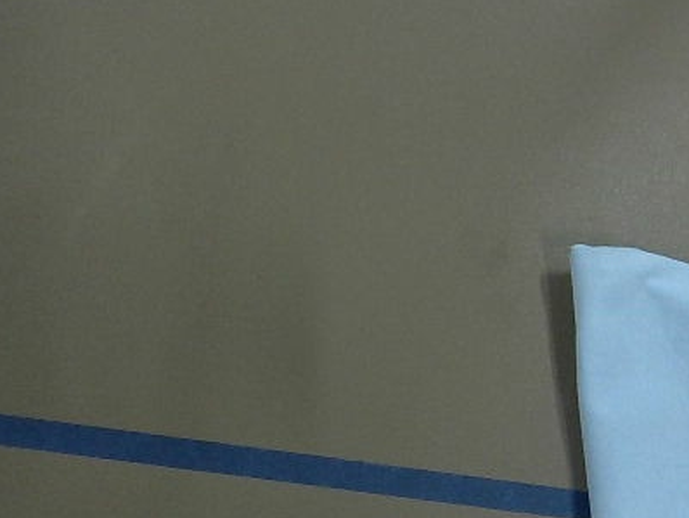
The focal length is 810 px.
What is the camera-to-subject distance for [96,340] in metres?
0.288

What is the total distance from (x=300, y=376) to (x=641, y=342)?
129mm

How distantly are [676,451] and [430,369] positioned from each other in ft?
0.308

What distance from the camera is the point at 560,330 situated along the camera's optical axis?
0.999ft

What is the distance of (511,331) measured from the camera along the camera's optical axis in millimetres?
302

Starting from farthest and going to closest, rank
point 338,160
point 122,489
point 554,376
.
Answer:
point 338,160 > point 554,376 > point 122,489

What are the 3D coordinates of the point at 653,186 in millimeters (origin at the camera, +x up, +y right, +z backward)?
(30, 128, -328)

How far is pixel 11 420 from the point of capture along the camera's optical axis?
277 millimetres

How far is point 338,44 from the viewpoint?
33.6 cm

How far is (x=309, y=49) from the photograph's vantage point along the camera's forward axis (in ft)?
1.096

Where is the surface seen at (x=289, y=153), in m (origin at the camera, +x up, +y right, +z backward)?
(0.042, -0.021, -0.318)

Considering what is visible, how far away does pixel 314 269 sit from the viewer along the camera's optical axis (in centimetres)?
30.3

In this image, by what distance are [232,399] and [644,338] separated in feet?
0.508

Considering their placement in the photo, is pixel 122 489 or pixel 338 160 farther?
pixel 338 160

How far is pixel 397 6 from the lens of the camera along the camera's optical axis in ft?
1.133

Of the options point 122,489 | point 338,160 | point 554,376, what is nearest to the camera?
point 122,489

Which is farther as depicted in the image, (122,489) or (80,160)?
(80,160)

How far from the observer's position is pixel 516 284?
30.9 cm

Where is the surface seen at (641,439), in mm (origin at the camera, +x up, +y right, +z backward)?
(-65, 108, -289)

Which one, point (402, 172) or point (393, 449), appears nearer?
point (393, 449)

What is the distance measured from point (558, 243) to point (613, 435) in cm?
7.6

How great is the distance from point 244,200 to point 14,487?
0.417 ft
